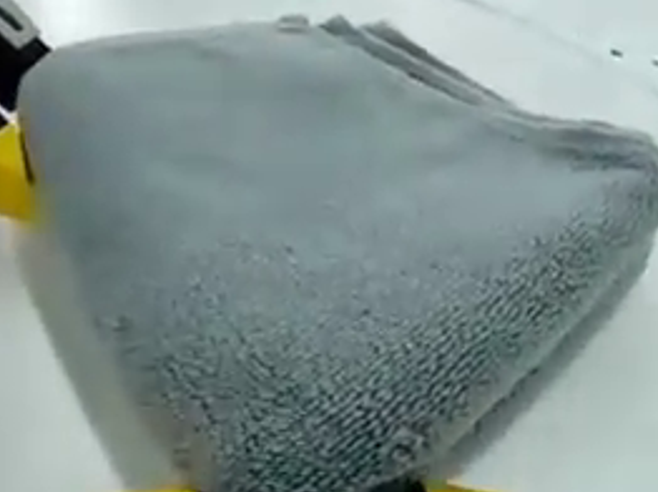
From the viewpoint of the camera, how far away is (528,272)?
0.118 meters

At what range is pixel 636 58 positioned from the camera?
0.314 m

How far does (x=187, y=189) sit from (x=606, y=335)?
0.481ft

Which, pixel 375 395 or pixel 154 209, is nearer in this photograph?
pixel 375 395

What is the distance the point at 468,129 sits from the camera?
0.165 meters

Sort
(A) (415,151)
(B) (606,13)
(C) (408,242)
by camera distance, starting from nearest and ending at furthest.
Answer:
(C) (408,242) < (A) (415,151) < (B) (606,13)

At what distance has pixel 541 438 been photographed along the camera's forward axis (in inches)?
5.61

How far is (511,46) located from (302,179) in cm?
22.9

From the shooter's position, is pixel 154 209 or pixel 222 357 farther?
pixel 154 209

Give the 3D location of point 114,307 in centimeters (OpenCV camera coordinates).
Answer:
(-5.6, 1.6, 13.1)

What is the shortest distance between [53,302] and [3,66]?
10.8 cm

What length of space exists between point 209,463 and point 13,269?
0.444ft

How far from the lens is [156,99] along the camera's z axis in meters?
0.175

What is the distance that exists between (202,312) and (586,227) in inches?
3.84

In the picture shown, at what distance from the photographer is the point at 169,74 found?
185mm

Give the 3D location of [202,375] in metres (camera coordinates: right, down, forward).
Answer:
(-0.027, 0.028, 0.112)

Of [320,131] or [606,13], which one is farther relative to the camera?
[606,13]

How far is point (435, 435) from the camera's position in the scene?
0.335 feet

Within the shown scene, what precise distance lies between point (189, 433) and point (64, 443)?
6.3cm

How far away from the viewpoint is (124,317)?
0.128 meters

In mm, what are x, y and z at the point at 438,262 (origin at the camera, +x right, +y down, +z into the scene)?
(26, 4, 124)

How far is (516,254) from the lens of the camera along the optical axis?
12.1 centimetres

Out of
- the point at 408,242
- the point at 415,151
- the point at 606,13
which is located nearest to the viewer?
the point at 408,242
